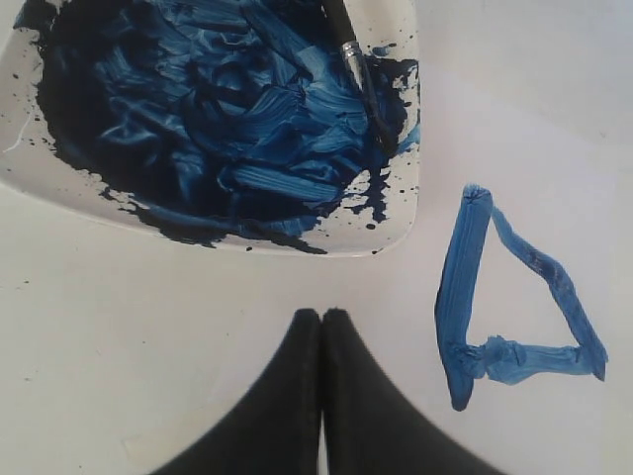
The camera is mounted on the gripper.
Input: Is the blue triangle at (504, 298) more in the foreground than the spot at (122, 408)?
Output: No
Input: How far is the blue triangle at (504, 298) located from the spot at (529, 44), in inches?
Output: About 9.4 in
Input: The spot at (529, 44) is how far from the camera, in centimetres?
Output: About 41.9 cm
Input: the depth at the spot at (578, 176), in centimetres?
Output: About 36.1 cm
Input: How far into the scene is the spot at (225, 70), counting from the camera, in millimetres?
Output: About 315 mm
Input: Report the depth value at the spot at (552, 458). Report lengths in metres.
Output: About 0.263 m
